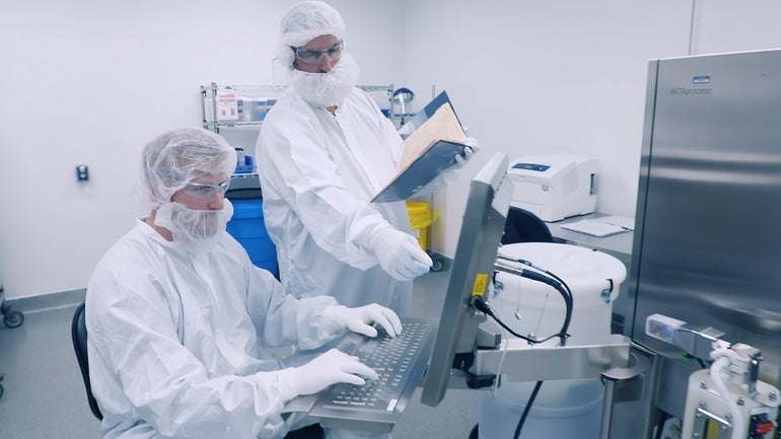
The dark blue binder cover near (424, 160) has a depth from the camera of 165 centimeters.
The computer keyboard near (385, 367) has a depth from the camera of 141 centimeters.
Looking through the camera, the surface at (360, 161) is about 203 centimeters away.
